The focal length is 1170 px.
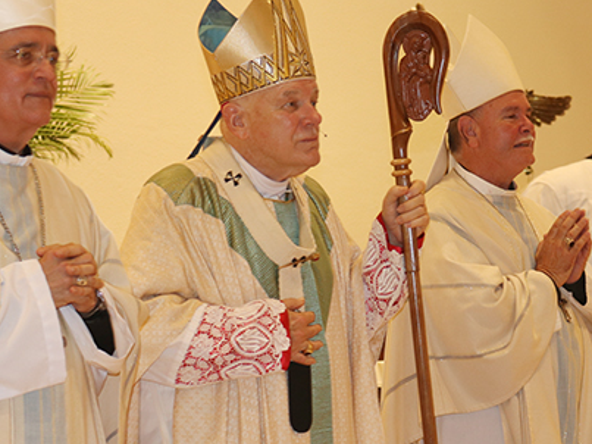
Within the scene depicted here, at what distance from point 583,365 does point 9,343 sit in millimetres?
2194

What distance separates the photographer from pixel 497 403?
3.61 metres

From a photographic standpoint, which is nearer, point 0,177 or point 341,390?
point 0,177

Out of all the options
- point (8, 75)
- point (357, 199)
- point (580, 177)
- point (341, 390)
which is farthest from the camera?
point (357, 199)

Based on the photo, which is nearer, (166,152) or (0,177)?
(0,177)

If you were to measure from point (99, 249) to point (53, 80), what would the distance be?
0.42 meters

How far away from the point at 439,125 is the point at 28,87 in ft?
24.3

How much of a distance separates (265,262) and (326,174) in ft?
19.4

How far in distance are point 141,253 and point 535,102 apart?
11.4 feet

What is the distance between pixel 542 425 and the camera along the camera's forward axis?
361 centimetres

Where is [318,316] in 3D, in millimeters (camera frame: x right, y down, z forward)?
(59, 253, 3103)

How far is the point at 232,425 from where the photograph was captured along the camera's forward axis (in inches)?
114

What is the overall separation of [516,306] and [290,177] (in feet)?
2.92

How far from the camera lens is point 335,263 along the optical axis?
326cm

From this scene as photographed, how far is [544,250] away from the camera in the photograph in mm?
3739

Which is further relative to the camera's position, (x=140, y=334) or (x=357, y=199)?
(x=357, y=199)

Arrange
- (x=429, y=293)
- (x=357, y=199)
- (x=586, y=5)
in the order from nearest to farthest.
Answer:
1. (x=429, y=293)
2. (x=357, y=199)
3. (x=586, y=5)

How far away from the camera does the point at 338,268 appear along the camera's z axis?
326 centimetres

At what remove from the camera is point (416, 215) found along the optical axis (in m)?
3.10

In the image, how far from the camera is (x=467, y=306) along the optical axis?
3.62 metres

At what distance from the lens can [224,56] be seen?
3.12 m

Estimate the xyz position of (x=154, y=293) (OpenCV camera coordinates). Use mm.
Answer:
(-348, 176, 2878)

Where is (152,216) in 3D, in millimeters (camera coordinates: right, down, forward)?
(-368, -13, 2986)
